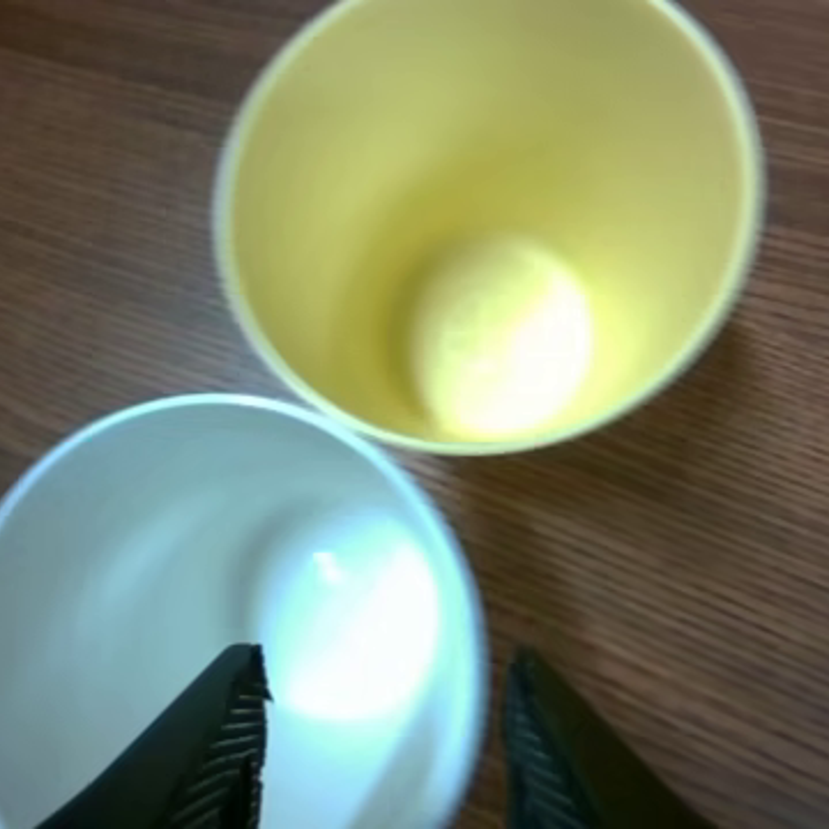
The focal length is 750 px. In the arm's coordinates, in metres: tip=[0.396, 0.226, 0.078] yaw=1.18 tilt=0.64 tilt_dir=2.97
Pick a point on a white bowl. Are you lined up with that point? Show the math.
White bowl: pixel (215, 526)
Going straight down, the gripper lands at: (441, 617)
Gap right in the picture ~ -0.046 m
Gap up in the picture ~ 0.021 m
Picture right, in the arm's axes = (cos(yaw), sin(yaw)) = (cos(1.18), sin(1.18)) = (0.381, 0.925)
Picture up, in the arm's axes = (-sin(yaw), cos(yaw)) = (-0.925, 0.381)
Move = gap right * picture right + gap up * picture up = -0.046 * (0.381, 0.925) + 0.021 * (-0.925, 0.381) = (-0.037, -0.035) m
New position = tip + move = (0.396, 0.226) + (-0.037, -0.035) = (0.359, 0.191) m
Distance to move = sqrt((-0.037)**2 + (-0.035)**2) = 0.051 m
Lined up (within 0.02 m)? 0.051 >= 0.02, so no
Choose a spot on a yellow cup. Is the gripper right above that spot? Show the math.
Yellow cup: pixel (491, 194)
Going straight down, the gripper lands at: (441, 617)
Gap right in the picture ~ 0.013 m
Gap up in the picture ~ 0.096 m
Picture right, in the arm's axes = (cos(yaw), sin(yaw)) = (cos(1.18), sin(1.18)) = (0.381, 0.925)
Picture up, in the arm's axes = (-sin(yaw), cos(yaw)) = (-0.925, 0.381)
Move = gap right * picture right + gap up * picture up = 0.013 * (0.381, 0.925) + 0.096 * (-0.925, 0.381) = (-0.084, 0.049) m
New position = tip + move = (0.396, 0.226) + (-0.084, 0.049) = (0.312, 0.275) m
Distance to move = sqrt((-0.084)**2 + 0.049**2) = 0.097 m
Lined up (within 0.02 m)? 0.097 >= 0.02, so no
